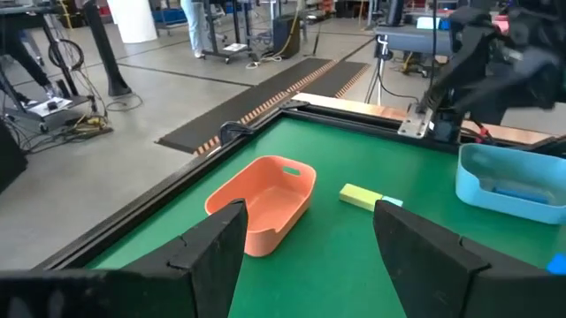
1. how far the yellow block at pixel x=356, y=195 from gripper fingers
[inches] Tell me briefly.
Close to 13.9 inches.
